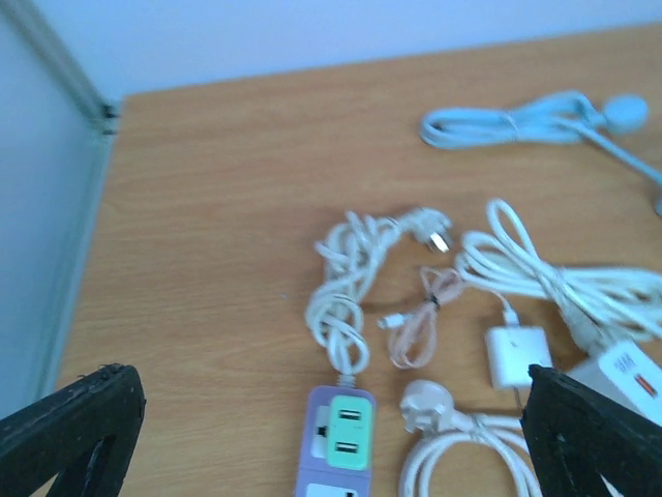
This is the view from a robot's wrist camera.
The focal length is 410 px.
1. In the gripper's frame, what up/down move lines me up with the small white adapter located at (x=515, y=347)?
0.127 m down
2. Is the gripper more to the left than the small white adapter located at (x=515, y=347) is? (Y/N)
Y
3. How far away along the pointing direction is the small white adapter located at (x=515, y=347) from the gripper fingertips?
approx. 0.168 m
